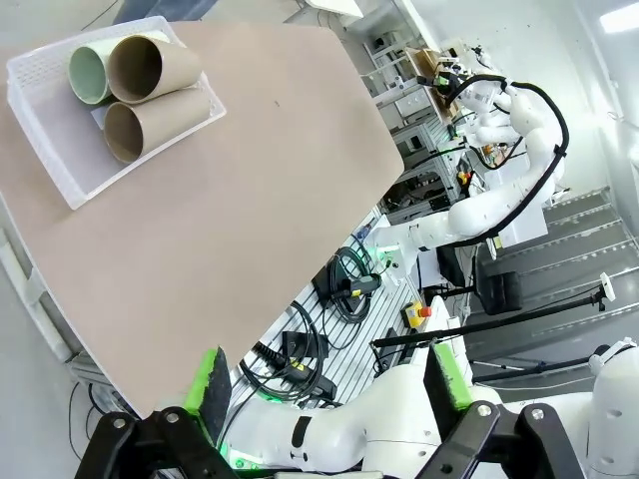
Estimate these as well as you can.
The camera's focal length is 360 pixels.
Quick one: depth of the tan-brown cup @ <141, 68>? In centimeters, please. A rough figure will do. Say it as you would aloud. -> forty-two centimetres
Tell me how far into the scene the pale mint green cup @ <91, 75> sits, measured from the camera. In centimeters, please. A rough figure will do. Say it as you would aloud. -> forty-one centimetres
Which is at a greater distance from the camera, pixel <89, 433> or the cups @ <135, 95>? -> pixel <89, 433>
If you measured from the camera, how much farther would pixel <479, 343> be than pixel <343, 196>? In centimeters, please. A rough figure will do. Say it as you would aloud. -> two hundred fifty-six centimetres
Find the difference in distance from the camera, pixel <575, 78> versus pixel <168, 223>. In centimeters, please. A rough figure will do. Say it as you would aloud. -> three hundred forty-two centimetres
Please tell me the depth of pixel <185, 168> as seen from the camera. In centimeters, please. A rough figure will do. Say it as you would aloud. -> fifty-four centimetres
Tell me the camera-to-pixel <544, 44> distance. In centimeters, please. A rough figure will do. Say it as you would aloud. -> three hundred ninety-five centimetres
